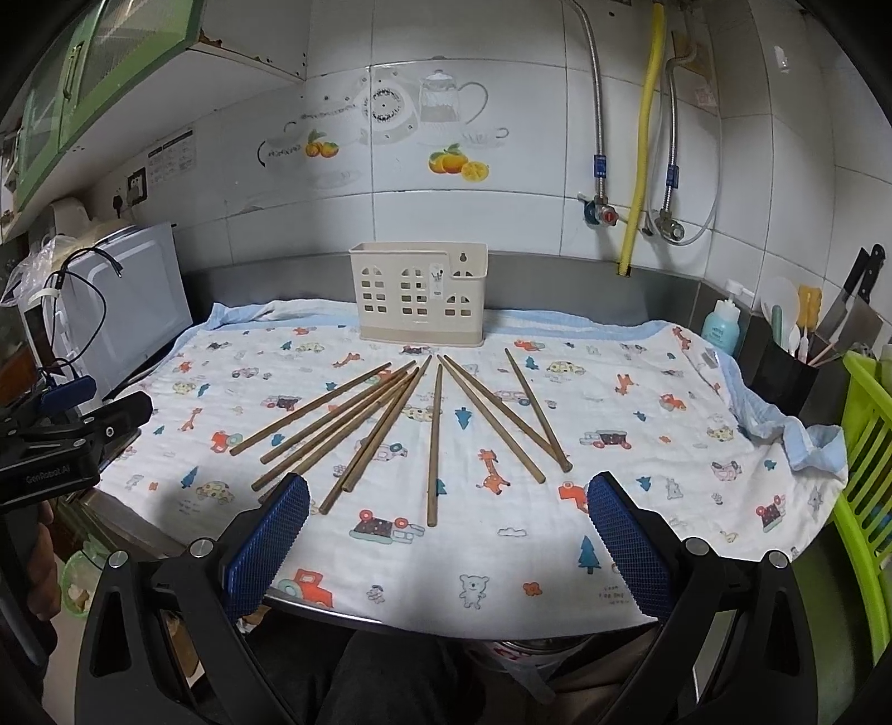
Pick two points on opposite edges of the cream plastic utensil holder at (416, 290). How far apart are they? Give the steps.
True span ≈ 18.9 cm
Opposite edges: (355, 294), (484, 294)
Apparent span = 484 − 355 = 129 px
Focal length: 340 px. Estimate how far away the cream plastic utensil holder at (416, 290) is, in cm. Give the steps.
Depth = focal length × true span ÷ apparent span = 340 × 18.9 ÷ 129 = 49.8 cm
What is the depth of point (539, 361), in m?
0.47
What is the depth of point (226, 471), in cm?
29.1
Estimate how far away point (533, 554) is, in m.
0.23
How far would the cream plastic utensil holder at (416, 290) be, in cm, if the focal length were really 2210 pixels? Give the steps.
Depth = focal length × true span ÷ apparent span = 2210 × 18.9 ÷ 129 = 323.8 cm
